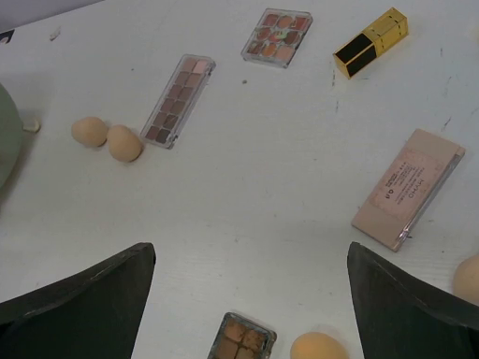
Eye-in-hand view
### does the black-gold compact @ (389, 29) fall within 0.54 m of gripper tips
Yep

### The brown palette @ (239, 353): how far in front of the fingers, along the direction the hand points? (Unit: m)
About 0.027 m

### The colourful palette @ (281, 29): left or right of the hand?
Right

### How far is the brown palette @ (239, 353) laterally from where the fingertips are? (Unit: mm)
17 mm to the left

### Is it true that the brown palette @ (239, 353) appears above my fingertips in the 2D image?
Nope

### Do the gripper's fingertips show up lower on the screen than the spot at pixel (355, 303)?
Nope

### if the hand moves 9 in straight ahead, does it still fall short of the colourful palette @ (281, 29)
Yep

